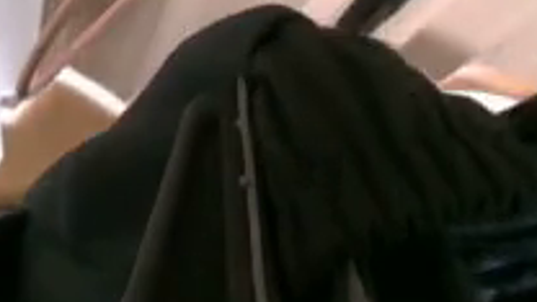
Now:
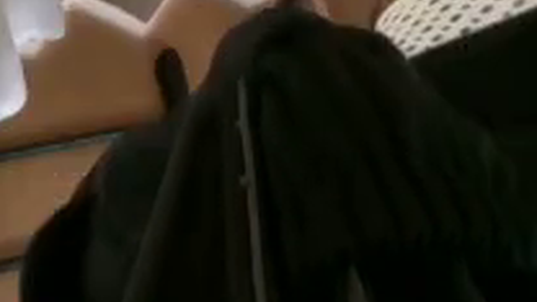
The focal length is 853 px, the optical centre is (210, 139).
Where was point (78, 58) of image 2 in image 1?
[56, 128]
